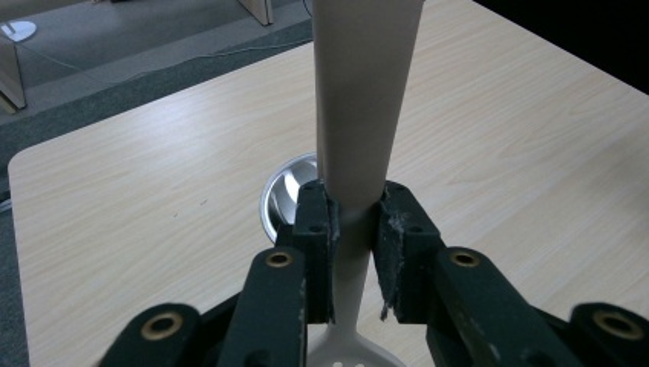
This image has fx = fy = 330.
> the camera and the surface at 401,161 more than 10 inches apart? Reply YES or NO.
YES
> Need to know if the surface at 524,315 is further from the camera than the surface at 559,153. Reply YES or NO.
NO
> Given the surface at 143,49 and the surface at 619,139, return the one farther from the camera.
surface at 143,49
> Say whether the surface at 158,130 sits closer to the lens than the surface at 463,20 does. Reply YES or NO.
YES
> Could you tell me how far apart the surface at 401,161 and the surface at 463,20 really are, in inches?
14.0
